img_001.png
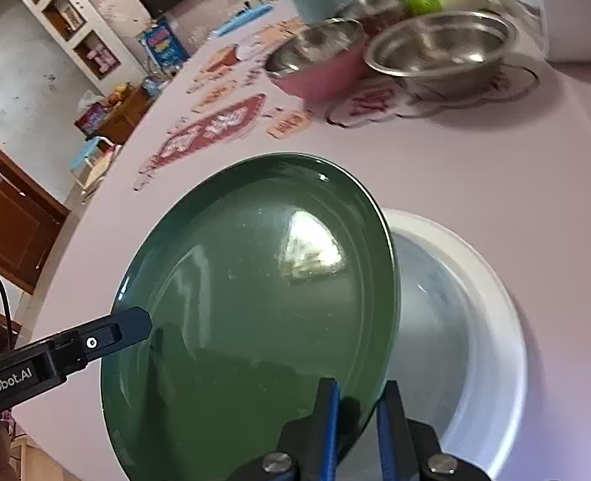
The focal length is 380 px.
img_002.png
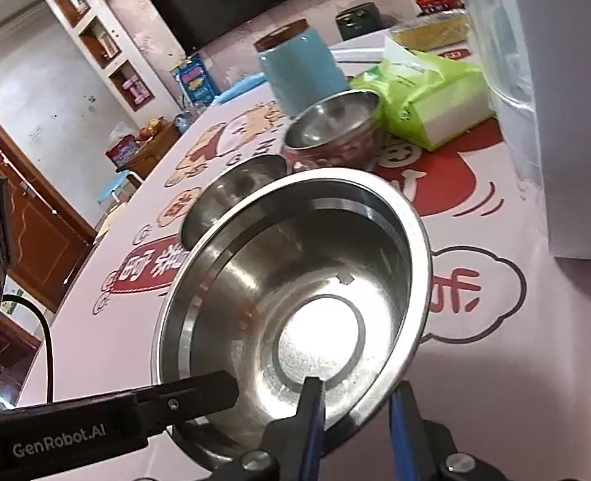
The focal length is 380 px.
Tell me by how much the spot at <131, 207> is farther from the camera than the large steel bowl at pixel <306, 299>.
20.7in
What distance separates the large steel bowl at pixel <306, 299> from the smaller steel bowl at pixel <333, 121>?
10.0in
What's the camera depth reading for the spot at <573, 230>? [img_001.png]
7.4in
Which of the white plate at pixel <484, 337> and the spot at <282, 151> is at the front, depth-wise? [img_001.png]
the white plate at pixel <484, 337>
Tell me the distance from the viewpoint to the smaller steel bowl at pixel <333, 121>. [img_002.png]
15.6in
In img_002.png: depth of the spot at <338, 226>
7.7in
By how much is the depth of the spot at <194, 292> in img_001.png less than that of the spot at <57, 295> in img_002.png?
112.5in
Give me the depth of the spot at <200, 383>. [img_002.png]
5.8in
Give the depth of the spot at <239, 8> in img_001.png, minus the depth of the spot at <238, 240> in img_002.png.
73.1in
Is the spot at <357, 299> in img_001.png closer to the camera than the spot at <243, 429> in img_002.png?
yes
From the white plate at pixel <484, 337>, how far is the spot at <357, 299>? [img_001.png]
3.5in
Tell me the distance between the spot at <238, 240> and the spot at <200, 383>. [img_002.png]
3.6in
